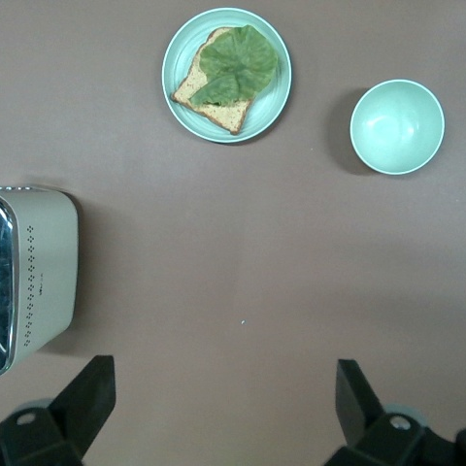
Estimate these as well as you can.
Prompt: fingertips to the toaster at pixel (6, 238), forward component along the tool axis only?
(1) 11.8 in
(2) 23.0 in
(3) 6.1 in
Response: 1

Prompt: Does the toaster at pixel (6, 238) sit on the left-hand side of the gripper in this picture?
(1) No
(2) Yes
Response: 2

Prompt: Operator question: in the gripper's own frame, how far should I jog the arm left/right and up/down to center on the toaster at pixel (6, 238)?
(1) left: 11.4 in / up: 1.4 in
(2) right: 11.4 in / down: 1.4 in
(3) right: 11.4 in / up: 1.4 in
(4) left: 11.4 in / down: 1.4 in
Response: 1

